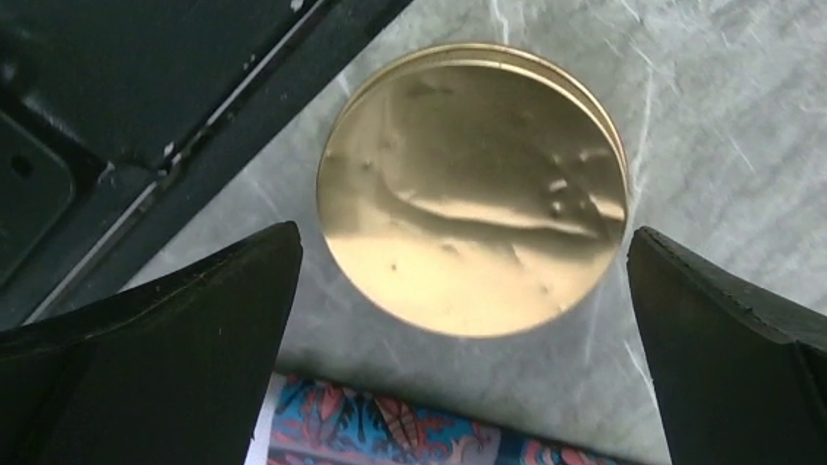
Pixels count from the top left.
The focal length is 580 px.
How far across, left or right, is the round gold lid from the jaws?
3 mm to the right.
